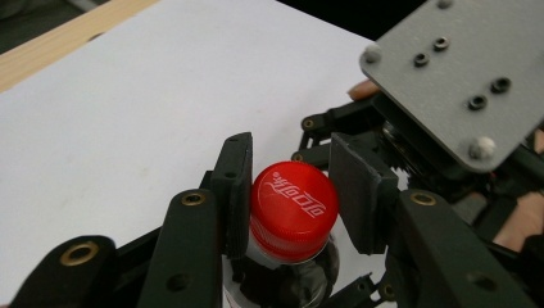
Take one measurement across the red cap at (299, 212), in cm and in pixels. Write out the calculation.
True size ≈ 2.6 cm
Endpoints: (252, 210), (337, 214)
Size in pixels = √((337 − 252)² + (214 − 210)²) = 85 px
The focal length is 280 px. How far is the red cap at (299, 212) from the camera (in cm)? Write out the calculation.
Distance from the camera = focal length × true size / size in pixels = 280 × 2.6 / 85 = 8.6 cm
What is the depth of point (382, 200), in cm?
7.9
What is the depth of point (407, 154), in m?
0.135
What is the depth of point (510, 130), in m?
0.081
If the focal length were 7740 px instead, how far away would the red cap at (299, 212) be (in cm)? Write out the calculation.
Distance from the camera = focal length × true size / size in pixels = 7740 × 2.6 / 85 = 236.8 cm
